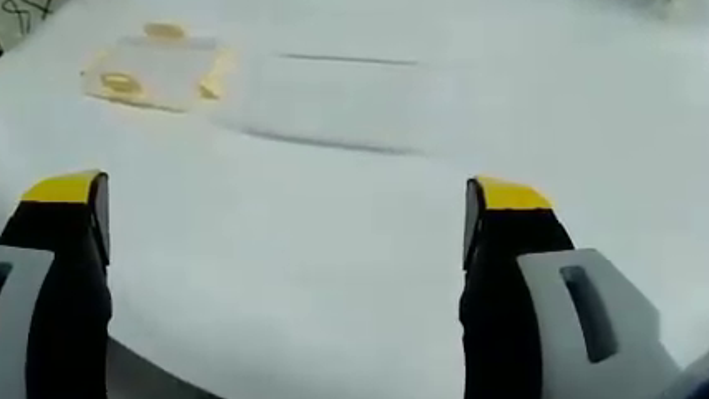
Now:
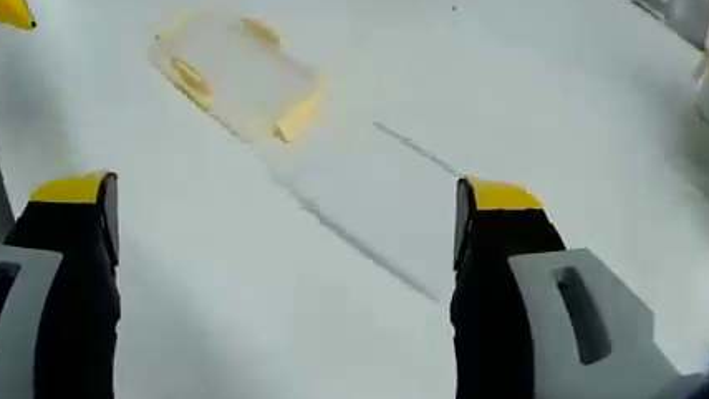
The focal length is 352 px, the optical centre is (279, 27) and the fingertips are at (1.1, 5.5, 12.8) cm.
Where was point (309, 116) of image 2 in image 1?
[227, 73]
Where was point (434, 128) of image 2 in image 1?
[339, 39]
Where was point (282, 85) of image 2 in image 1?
[197, 62]
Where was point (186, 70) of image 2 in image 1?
[116, 79]
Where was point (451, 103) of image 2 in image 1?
[346, 18]
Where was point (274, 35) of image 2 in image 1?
[179, 30]
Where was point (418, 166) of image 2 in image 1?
[336, 69]
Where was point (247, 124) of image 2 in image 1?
[179, 99]
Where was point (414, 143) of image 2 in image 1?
[325, 55]
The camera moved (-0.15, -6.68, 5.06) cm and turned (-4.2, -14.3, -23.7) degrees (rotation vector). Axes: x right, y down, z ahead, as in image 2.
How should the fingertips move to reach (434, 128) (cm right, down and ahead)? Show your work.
Match in image 1: (339, 39)
Lens distortion: too large to triangulate
Depth by eye ≈ 30.2 cm
Right of the camera ≈ 14.7 cm
Down from the camera ≈ 9.6 cm
Offset = (right, down, depth) - fingertips = (14.7, 9.6, 30.2) - (1.1, 5.5, 12.8) = (13.6, 4.1, 17.4) cm
Between the fingers? no
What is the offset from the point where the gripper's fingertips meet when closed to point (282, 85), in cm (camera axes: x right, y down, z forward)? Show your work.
Match in image 1: (197, 62)
Lens distortion: small
Without the rotation = (197, 62) rotated by (4.2, 14.3, 23.7) degrees = (282, 19)
Shift in y = 19 - 85 = -66 px
Pixels from centre = 19 - 27 = -8 px
Depth = (focal length * move down - pixels from centre * move ahead) / shift = (352 * (-6.68) - (-8) * 5.06) / (-66) = (-2351.36 - (-40.48)) / (-66) = -2310.88 / (-66) = 35.0 cm
Right of the camera = (x - centre x) * depth / focal length = (282 - 279) * 35.0 / 352 = 0.3 cm
Down from the camera = (y - centre y) * depth / focal length = (85 - 27) * 35.0 / 352 = 5.8 cm
Offset = (right, down, depth) - fingertips = (0.3, 5.8, 35.0) - (1.1, 5.5, 12.8) = (-0.8, 0.3, 22.2) cm
Between the fingers? no
